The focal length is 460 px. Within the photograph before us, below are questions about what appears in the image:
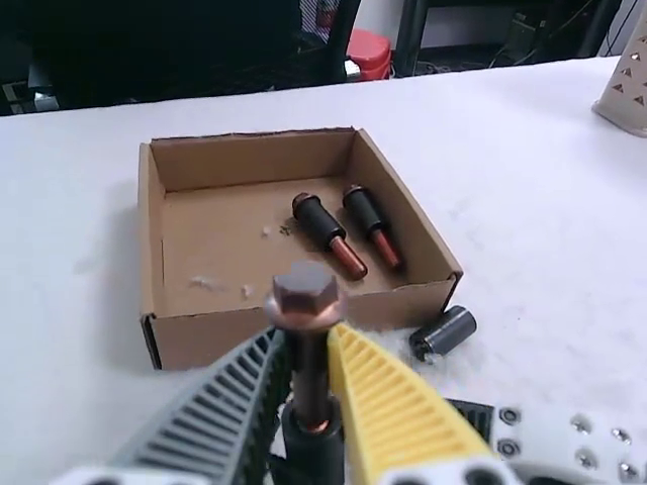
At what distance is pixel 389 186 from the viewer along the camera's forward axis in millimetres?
302

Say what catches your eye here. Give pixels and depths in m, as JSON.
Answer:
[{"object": "copper bolt", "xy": [303, 297], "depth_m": 0.107}]

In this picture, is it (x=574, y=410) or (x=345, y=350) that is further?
(x=574, y=410)

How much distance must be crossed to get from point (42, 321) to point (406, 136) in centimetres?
32.0

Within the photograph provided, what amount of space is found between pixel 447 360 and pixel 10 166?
359 millimetres

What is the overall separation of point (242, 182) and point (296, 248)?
0.077 meters

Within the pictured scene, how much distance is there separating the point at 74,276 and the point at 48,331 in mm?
42

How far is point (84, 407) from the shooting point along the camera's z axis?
21.3 cm

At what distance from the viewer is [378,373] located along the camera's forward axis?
0.338ft

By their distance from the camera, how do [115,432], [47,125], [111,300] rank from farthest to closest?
1. [47,125]
2. [111,300]
3. [115,432]

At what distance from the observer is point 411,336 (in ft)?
0.789

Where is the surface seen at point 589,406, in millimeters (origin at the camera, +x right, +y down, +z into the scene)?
(130, 78, 222)

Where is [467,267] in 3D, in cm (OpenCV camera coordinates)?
(9.3, 1.4, 29.3)

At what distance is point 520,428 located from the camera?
0.212 m

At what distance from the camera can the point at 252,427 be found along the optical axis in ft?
0.290

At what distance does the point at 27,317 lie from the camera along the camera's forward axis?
0.251 m

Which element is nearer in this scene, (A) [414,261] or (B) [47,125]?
(A) [414,261]

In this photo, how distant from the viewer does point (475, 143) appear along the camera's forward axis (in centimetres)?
41.6
